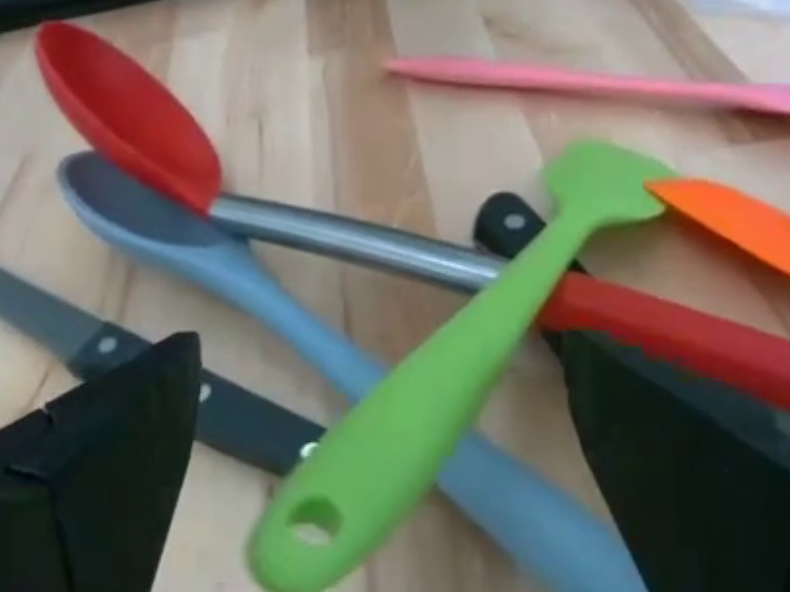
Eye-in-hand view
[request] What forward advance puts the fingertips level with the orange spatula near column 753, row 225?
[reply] 8.4 cm in the pointing direction.
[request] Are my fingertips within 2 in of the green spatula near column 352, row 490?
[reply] yep
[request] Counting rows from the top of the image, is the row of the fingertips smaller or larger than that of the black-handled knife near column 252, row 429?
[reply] The row number is smaller for the fingertips.
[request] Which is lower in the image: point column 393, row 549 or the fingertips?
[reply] In the image, point column 393, row 549 appears lower than the fingertips.
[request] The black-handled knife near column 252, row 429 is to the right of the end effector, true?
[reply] nope
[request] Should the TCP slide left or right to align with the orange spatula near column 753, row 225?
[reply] Right, that's it.
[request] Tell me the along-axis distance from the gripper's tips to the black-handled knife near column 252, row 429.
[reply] About 5.1 cm, forward only.
